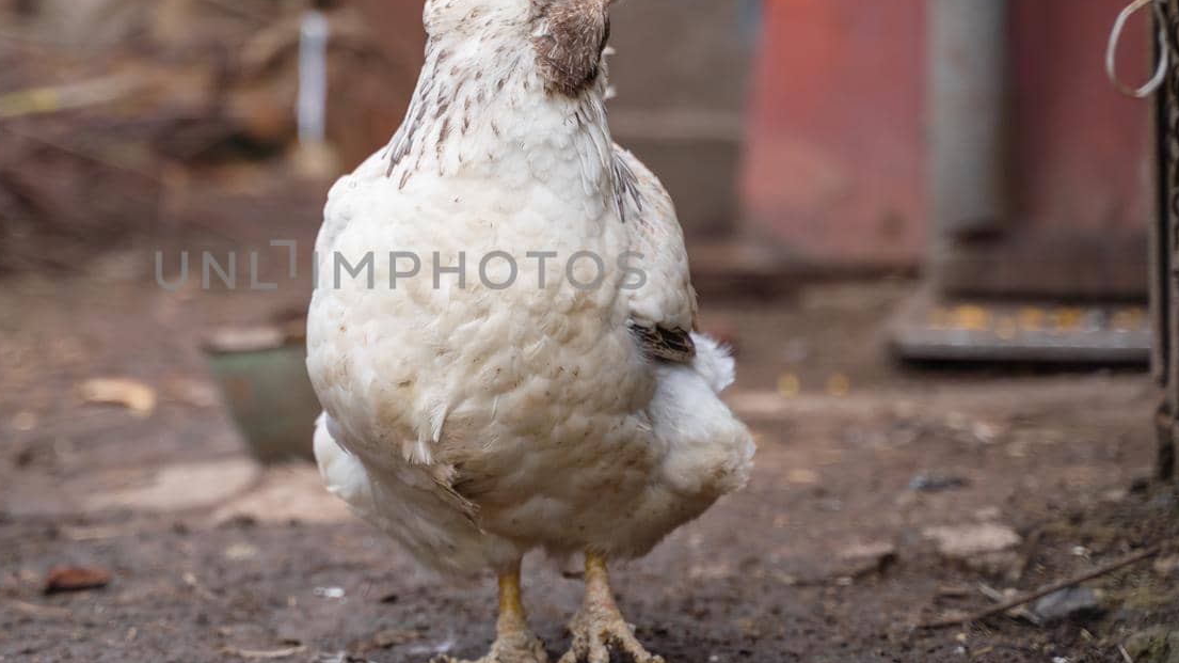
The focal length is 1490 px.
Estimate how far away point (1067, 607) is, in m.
3.135
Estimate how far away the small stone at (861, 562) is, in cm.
352.7
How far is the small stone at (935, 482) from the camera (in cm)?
405.9
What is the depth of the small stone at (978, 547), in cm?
352.7
